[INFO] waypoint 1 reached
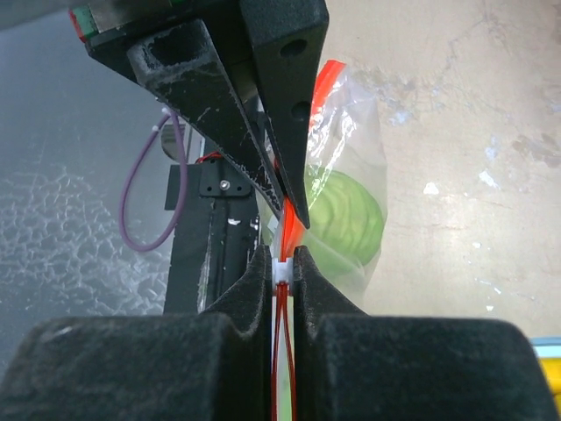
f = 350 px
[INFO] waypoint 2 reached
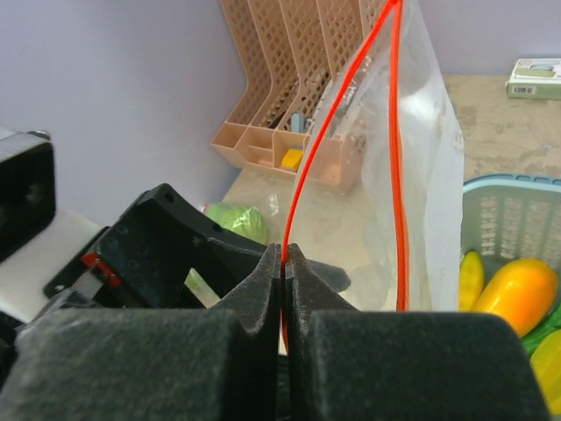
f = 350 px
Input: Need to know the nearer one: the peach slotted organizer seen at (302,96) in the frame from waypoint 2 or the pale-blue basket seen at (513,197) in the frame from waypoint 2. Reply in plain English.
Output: Of the peach slotted organizer seen at (302,96) in the frame from waypoint 2 and the pale-blue basket seen at (513,197) in the frame from waypoint 2, the one in front from the camera's view is the pale-blue basket.
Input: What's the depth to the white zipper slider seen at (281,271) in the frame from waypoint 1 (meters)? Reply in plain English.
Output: The camera is separated from the white zipper slider seen at (281,271) in the frame from waypoint 1 by 0.119 m.
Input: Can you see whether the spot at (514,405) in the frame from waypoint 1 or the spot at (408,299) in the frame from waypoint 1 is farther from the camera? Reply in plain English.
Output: Of the spot at (514,405) in the frame from waypoint 1 and the spot at (408,299) in the frame from waypoint 1, the one with the larger depth is the spot at (408,299) in the frame from waypoint 1.
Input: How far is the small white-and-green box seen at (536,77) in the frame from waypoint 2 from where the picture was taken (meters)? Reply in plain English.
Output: From the lens, the small white-and-green box seen at (536,77) in the frame from waypoint 2 is about 0.538 m away.
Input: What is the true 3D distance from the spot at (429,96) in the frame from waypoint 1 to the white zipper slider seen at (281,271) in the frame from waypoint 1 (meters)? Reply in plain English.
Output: Between the spot at (429,96) in the frame from waypoint 1 and the white zipper slider seen at (281,271) in the frame from waypoint 1, the distance is 0.441 m.
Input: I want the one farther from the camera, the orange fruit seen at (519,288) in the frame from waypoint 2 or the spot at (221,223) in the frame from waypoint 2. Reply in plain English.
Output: Looking at the orange fruit seen at (519,288) in the frame from waypoint 2 and the spot at (221,223) in the frame from waypoint 2, the one further back is the spot at (221,223) in the frame from waypoint 2.
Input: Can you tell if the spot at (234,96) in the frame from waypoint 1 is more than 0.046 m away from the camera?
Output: yes
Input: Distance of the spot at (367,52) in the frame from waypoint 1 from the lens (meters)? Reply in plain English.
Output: In camera coordinates, the spot at (367,52) in the frame from waypoint 1 has a depth of 0.504 m.
